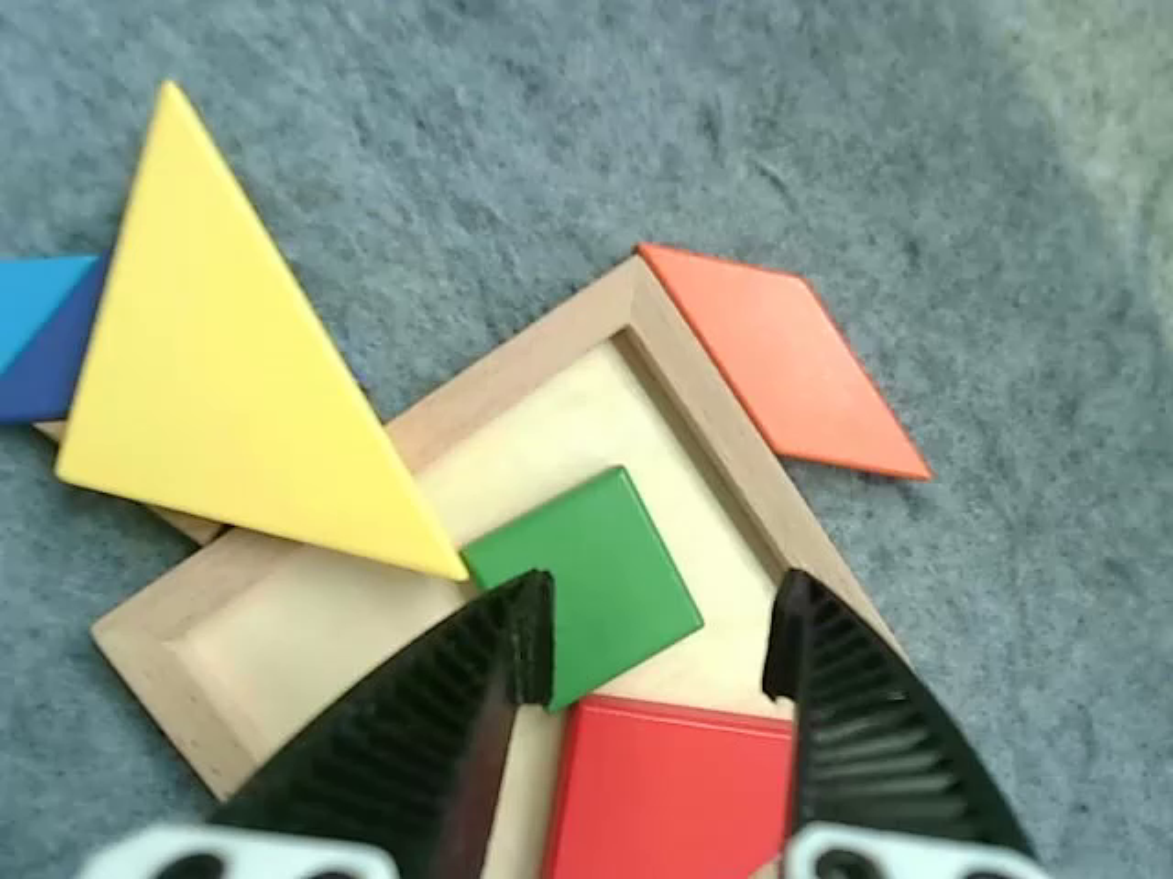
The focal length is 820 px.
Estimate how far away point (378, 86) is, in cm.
15.9
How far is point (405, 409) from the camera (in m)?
0.160
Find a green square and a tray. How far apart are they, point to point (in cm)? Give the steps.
Green square: at (578, 572), depth ≈ 15.5 cm
Tray: at (532, 358), depth ≈ 15.5 cm
Gap across the image ≈ 4.1 cm
Depth gap = 15.5 - 15.5 = 0.0 cm
Straight-line distance = √(gap across the image² + depth gap²) = √(4.1² + 0.0²) = 4.1 cm
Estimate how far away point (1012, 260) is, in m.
0.181
